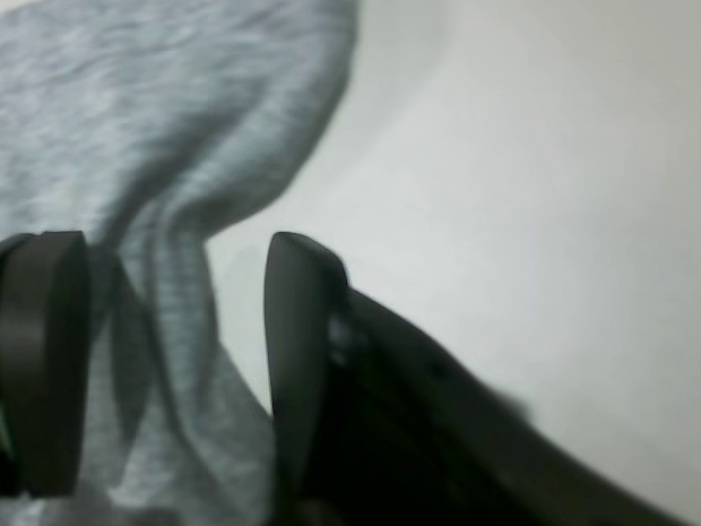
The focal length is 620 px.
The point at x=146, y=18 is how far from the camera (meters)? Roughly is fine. 0.14 meters
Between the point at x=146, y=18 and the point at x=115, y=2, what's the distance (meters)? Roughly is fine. 0.01 meters
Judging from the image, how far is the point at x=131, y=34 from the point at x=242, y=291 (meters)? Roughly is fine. 0.07 meters
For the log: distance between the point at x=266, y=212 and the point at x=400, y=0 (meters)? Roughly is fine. 0.05 meters
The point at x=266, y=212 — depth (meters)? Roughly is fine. 0.14 meters
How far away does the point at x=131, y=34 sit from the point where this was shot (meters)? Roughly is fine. 0.14 meters
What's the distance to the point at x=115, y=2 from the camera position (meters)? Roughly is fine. 0.15 meters
